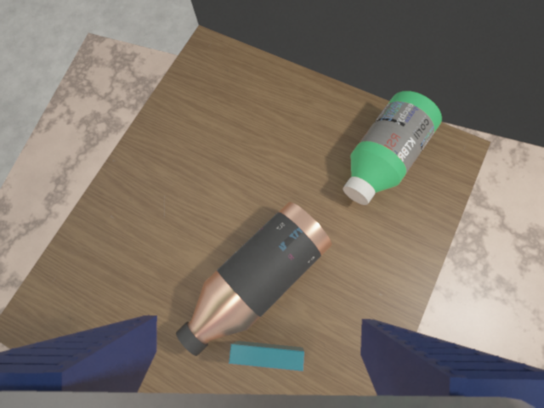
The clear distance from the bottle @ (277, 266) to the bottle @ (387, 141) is 53 millimetres.
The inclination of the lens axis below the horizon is 73°.
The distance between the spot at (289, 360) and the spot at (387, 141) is 227 millimetres.
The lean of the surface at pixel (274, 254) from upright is 86°.
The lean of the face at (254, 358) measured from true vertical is 90°.
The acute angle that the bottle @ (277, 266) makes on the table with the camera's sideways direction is 44°.
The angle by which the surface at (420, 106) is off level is 5°.
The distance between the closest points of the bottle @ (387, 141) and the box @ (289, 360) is 156 millimetres.
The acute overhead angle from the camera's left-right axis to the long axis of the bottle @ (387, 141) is 53°.
